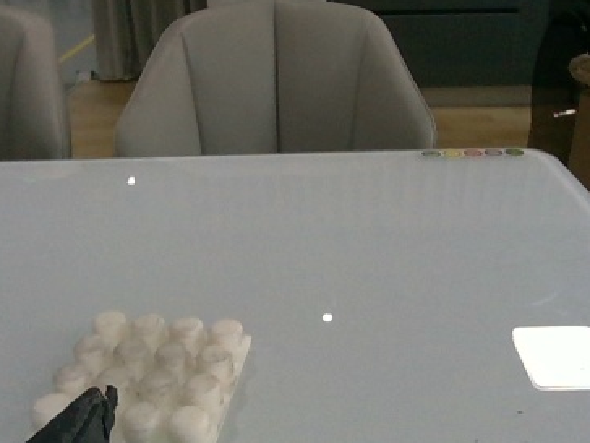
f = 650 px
- the spot at x=589, y=67 z distance from camera: 1555 mm
- nearest to cam (the spot at x=294, y=357|the spot at x=265, y=278): The spot at x=294, y=357
- distance from the spot at x=589, y=67 to the spot at x=576, y=234: 1035 mm
- estimated depth of the spot at x=229, y=189: 804 mm
- the spot at x=167, y=369 distance to camera: 469 mm
- d(the spot at x=229, y=189, the spot at x=265, y=278): 213 mm
- range the spot at x=294, y=357 to the spot at x=584, y=275: 300 mm
